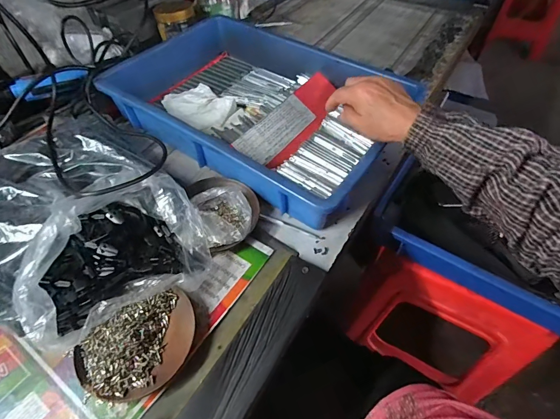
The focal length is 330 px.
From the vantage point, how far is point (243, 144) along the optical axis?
467mm

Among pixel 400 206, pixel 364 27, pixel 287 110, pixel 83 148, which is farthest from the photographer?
pixel 364 27

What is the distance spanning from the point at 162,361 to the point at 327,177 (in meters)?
0.29

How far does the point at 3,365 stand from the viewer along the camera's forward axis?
335mm

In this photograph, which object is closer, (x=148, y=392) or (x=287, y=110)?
(x=148, y=392)

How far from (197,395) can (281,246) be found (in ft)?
0.60

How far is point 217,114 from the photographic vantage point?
0.55m

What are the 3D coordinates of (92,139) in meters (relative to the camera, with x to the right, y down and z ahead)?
(-0.253, -0.096, 0.447)

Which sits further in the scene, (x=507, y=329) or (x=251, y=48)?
(x=251, y=48)

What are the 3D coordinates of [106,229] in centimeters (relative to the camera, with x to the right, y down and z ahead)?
(-20.6, 2.3, 39.4)

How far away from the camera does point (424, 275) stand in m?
0.54

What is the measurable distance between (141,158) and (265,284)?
240 mm

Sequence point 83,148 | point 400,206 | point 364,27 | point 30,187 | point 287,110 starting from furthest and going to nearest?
point 364,27 → point 400,206 → point 287,110 → point 83,148 → point 30,187

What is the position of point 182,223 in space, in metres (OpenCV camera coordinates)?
(-0.115, 0.017, 0.392)

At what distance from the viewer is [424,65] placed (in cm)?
67.8

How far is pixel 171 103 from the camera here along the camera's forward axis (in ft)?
1.86

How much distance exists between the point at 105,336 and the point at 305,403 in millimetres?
501

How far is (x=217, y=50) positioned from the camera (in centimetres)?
66.2

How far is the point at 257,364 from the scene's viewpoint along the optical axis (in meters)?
0.33

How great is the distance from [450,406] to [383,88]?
0.40 m

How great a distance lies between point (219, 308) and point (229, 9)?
1.942 feet

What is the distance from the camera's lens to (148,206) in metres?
0.40
